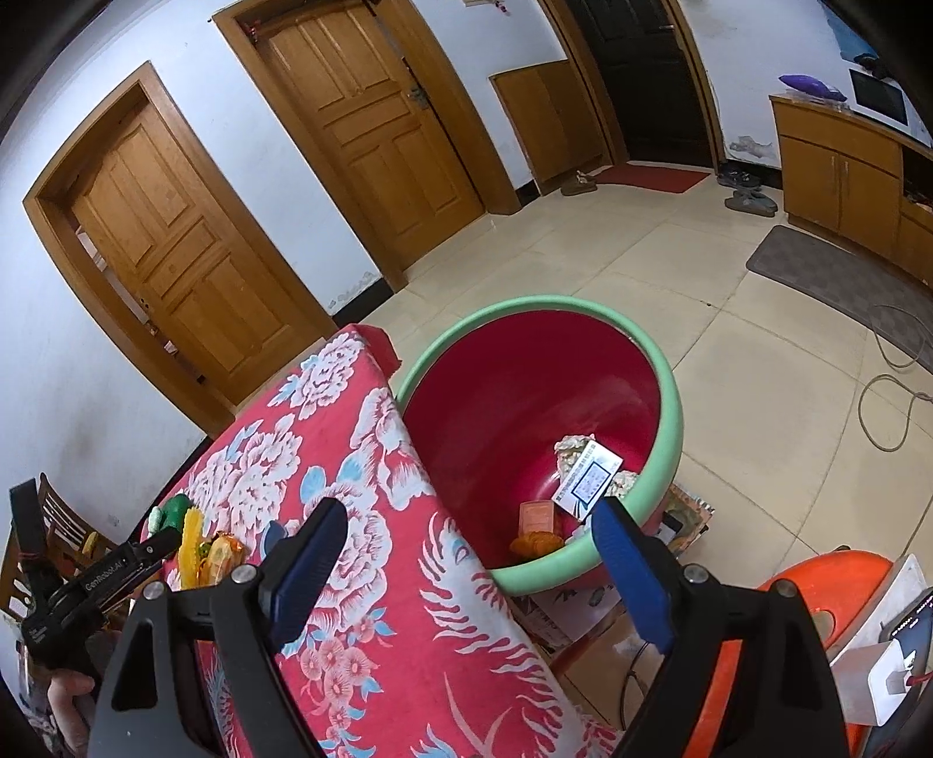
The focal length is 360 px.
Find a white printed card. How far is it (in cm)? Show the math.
Pixel: (586, 487)
Opposite edges: (566, 512), (608, 449)
Apparent size = √((608 - 566)² + (512 - 449)²) = 76 px
Real size ≈ 9.0 cm
Distance from the camera = focal length · real size / apparent size = 360 · 9.0 / 76 = 42.6 cm
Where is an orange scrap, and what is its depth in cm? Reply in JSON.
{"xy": [534, 546], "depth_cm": 37.3}
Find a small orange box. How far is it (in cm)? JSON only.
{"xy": [537, 516], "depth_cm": 40.9}
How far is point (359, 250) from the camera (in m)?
1.673
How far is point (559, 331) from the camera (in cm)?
31.3
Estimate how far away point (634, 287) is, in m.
1.092
